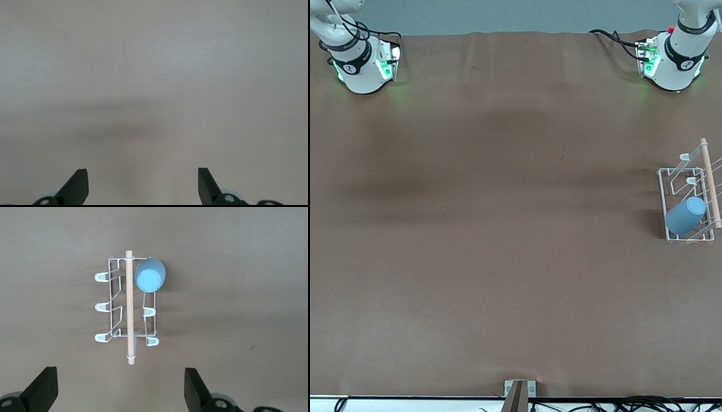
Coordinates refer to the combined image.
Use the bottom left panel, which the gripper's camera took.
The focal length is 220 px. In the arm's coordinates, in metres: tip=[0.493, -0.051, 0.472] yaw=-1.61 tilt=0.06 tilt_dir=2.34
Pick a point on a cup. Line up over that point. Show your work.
Cup: pixel (150, 274)
Going straight down, the gripper lands at: (137, 299)
Gap right in the image ≈ 0.033 m
Gap up in the image ≈ 0.075 m
Image right, in the arm's axes = (cos(yaw), sin(yaw)) = (cos(-1.61), sin(-1.61)) = (-0.039, -0.999)
Image up, in the arm's axes = (-sin(yaw), cos(yaw)) = (0.999, -0.039)
Move = gap right × image right + gap up × image up = 0.033 × (-0.039, -0.999) + 0.075 × (0.999, -0.039) = (0.074, -0.036) m
New position = tip + move = (0.493, -0.051) + (0.074, -0.036) = (0.567, -0.087) m
Distance to move = √(0.074² + (-0.036)²) = 0.082 m
Lined up before moving (within 0.02 m)? 0.082 ≥ 0.02, so no
